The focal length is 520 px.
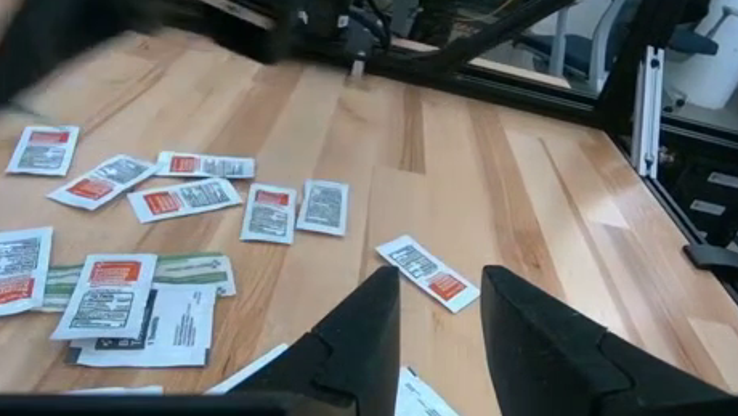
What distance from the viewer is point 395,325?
87 mm

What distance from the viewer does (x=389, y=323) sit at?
81 millimetres

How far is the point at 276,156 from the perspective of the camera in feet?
1.300

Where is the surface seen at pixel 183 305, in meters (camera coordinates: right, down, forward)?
(-0.090, 0.047, 0.257)

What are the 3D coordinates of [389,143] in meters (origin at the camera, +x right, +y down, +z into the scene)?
(0.018, -0.056, 0.457)

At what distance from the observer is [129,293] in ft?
0.843

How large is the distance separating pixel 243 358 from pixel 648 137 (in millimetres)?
485

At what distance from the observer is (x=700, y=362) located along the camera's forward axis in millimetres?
298

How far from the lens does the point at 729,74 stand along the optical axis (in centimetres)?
342.1

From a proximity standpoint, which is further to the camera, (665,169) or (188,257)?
(665,169)

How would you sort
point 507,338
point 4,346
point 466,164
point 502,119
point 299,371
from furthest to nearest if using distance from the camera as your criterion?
1. point 502,119
2. point 466,164
3. point 4,346
4. point 507,338
5. point 299,371

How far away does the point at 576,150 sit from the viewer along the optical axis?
542 mm

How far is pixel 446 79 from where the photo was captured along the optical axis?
0.595 meters

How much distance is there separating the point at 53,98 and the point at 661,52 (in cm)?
59.2

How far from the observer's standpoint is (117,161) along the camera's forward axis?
34.9cm

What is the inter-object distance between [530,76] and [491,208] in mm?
331

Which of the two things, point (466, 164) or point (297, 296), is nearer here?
point (297, 296)

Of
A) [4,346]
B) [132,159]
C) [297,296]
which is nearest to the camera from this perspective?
[4,346]

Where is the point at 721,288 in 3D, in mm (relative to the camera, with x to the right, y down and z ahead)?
(263, 60, 372)

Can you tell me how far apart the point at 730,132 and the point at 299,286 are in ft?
2.078

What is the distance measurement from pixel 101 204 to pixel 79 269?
5.5 cm

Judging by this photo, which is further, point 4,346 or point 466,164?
point 466,164

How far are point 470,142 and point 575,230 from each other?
0.142 metres
